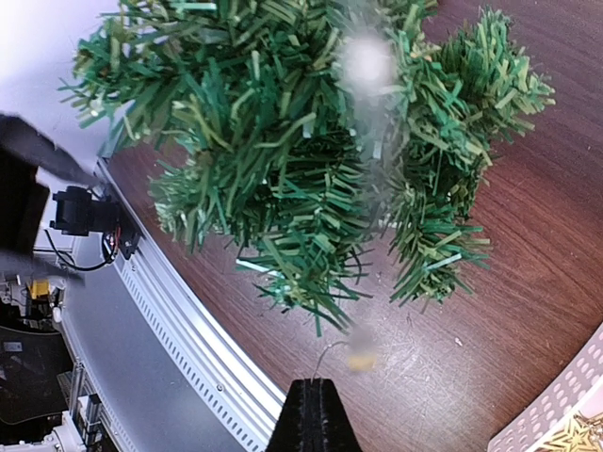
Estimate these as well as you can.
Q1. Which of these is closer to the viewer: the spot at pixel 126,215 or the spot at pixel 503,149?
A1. The spot at pixel 503,149

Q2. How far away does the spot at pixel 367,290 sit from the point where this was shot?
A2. Around 0.313 m

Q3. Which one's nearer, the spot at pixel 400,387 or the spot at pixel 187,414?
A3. The spot at pixel 400,387

